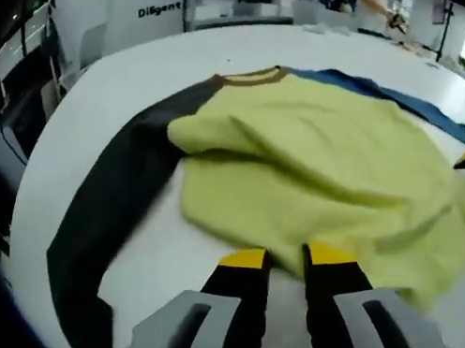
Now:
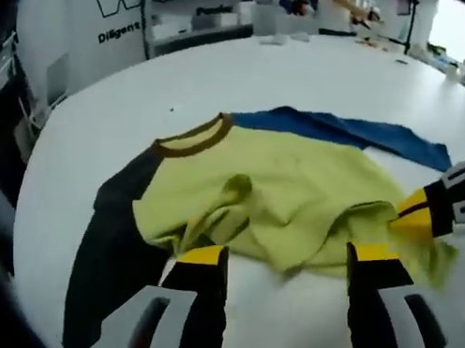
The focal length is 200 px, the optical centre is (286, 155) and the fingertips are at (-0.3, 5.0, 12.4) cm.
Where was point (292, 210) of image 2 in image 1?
[336, 140]
